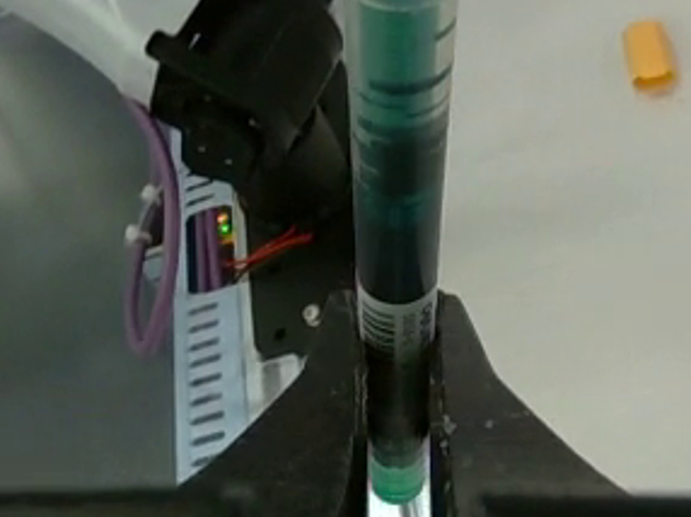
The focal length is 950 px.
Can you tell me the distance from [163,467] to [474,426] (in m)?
0.415

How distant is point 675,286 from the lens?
443 millimetres

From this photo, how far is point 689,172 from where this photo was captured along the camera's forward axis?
46.9 centimetres

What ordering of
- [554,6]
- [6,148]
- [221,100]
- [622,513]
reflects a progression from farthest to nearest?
1. [6,148]
2. [554,6]
3. [221,100]
4. [622,513]

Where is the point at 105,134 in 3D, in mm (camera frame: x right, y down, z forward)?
(-156, -82, 625)

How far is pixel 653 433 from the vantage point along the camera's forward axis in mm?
413

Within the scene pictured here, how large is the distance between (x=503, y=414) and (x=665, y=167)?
1.347 feet

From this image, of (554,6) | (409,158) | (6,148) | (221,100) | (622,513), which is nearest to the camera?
(622,513)

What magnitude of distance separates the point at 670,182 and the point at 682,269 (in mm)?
51

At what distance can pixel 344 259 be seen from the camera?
0.501 metres

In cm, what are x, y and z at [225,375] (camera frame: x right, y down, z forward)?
(-6.1, 6.0, 50.1)

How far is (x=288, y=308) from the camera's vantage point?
1.635 ft

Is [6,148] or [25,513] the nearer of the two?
[25,513]

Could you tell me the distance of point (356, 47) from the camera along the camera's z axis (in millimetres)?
90

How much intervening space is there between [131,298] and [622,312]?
10.26 inches

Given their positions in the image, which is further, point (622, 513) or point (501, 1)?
point (501, 1)

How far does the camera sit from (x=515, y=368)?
0.450 m

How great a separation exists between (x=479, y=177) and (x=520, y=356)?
4.28 inches

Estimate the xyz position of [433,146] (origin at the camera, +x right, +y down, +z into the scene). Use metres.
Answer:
(0.009, -0.012, 0.099)

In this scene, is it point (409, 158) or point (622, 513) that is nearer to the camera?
point (622, 513)

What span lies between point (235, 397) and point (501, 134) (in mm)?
201

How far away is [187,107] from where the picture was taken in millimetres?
423

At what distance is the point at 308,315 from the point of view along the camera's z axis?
1.611 ft
